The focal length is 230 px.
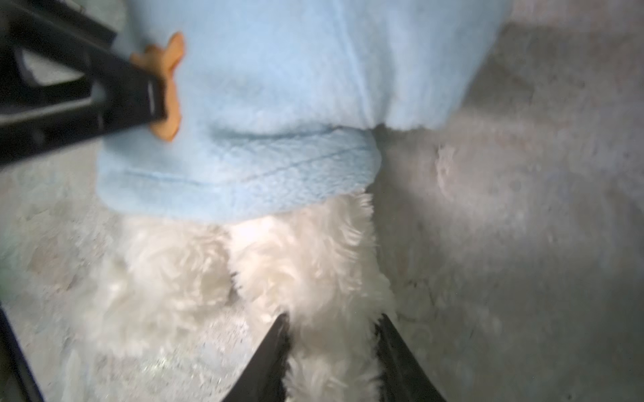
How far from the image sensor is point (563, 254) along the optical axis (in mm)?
100

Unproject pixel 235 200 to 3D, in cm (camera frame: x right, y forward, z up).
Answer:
(-3.2, 7.5, -0.1)

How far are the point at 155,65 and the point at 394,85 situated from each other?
0.082m

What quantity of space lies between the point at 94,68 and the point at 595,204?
0.191 m

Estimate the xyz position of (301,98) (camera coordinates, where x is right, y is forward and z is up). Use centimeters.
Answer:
(-0.8, 6.3, 2.6)

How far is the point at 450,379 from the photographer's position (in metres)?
0.107

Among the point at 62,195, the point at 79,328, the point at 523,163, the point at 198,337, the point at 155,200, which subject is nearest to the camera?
the point at 155,200

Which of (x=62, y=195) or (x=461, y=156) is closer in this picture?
(x=461, y=156)

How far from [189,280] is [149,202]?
1.70 inches

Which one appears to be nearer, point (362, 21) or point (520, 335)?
point (362, 21)

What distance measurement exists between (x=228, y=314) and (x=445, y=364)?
0.133 meters

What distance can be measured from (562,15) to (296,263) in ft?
0.559

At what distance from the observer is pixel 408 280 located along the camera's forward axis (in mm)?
120

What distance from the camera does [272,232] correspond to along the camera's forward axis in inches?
3.19

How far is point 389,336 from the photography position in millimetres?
76

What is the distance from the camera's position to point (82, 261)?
22.3cm

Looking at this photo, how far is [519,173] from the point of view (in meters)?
0.110

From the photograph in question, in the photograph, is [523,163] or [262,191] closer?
[262,191]

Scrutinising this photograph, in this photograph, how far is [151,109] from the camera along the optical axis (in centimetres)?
7.8

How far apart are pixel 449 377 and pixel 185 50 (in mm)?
167

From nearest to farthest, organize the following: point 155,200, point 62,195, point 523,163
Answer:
point 155,200 < point 523,163 < point 62,195

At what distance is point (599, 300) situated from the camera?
9.4cm

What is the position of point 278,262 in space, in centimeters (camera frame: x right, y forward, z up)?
(-1.9, 8.2, -2.2)
